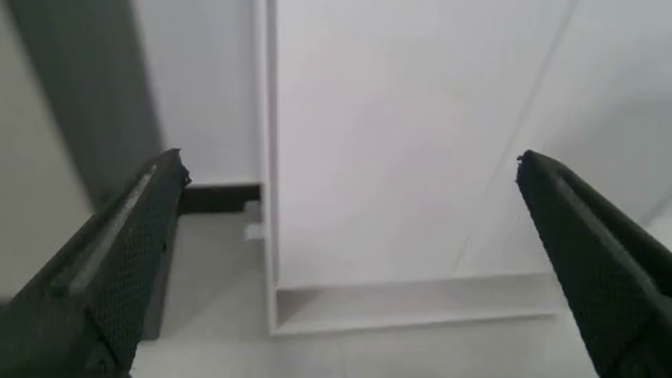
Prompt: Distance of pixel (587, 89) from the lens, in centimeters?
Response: 36.4 cm

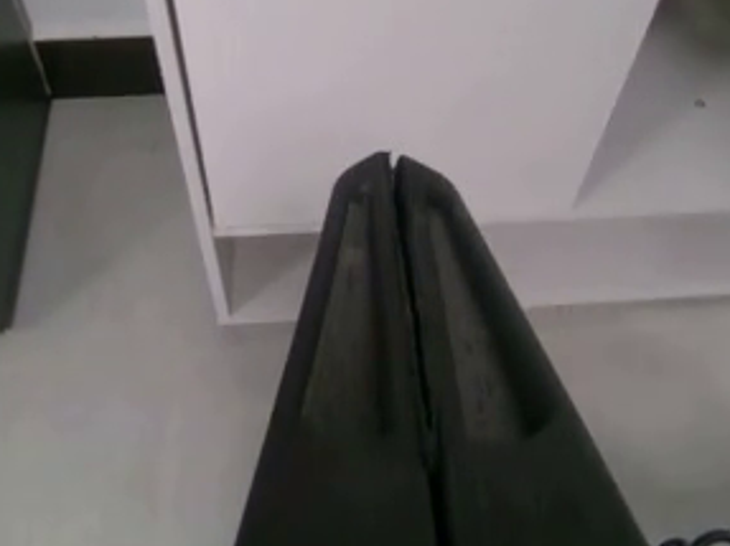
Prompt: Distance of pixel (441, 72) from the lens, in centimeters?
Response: 36.9 cm

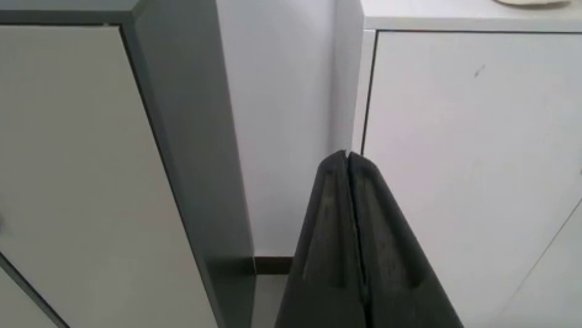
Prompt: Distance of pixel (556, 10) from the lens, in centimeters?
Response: 25.5 cm

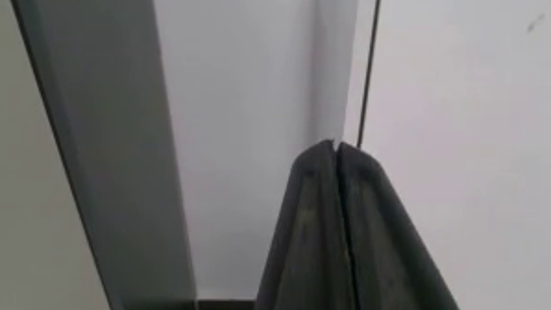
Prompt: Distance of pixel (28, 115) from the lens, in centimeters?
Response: 31.2 cm

